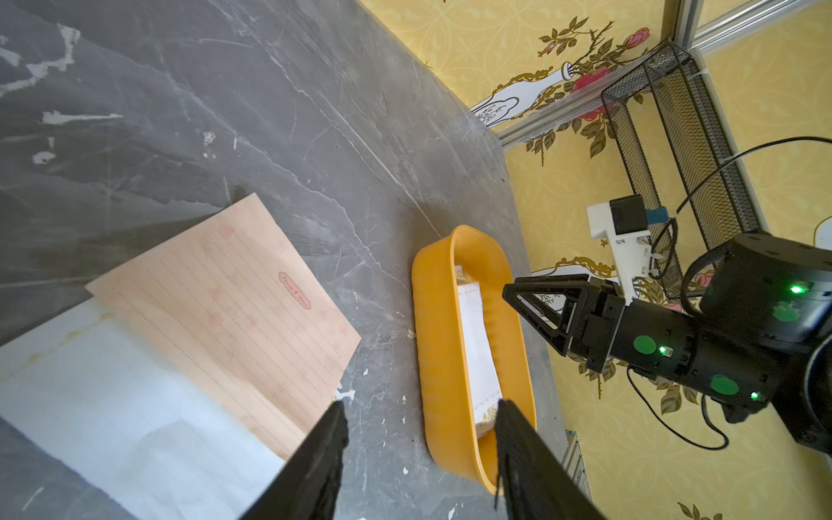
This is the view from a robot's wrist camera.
[request] need the TCP aimed at the shallow mustard-yellow plastic tray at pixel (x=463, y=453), camera frame up or down?
[reply] Down
[request] Fingertips to the stationery paper at pixel (x=223, y=298): how far?
[reply] Around 14.3 centimeters
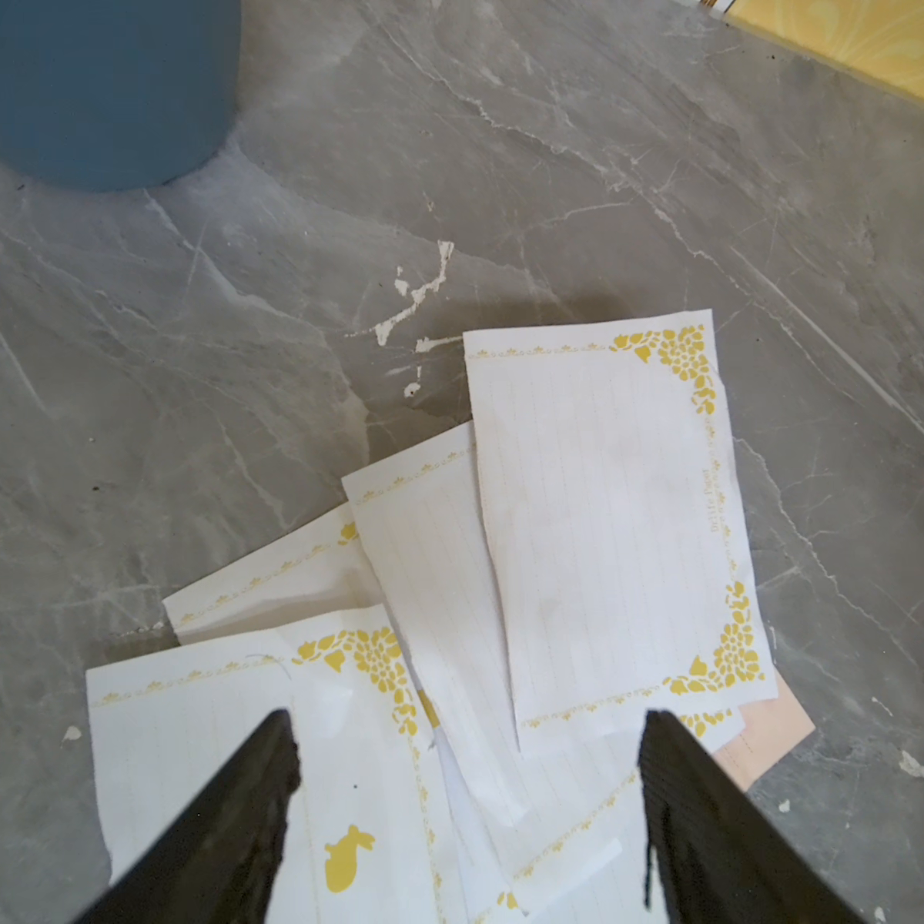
[request] need the TCP aimed at the sheet at pixel (x=547, y=800), camera frame up or down?
[reply] Down
[request] Fingertips to the paper at pixel (x=614, y=517): how far?
[reply] Around 12.4 centimeters
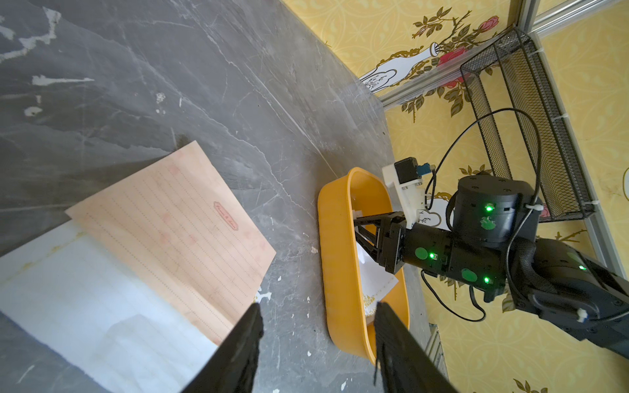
[request] Fingertips to the stationery paper at pixel (x=169, y=218): how far?
[reply] Around 14.0 centimeters
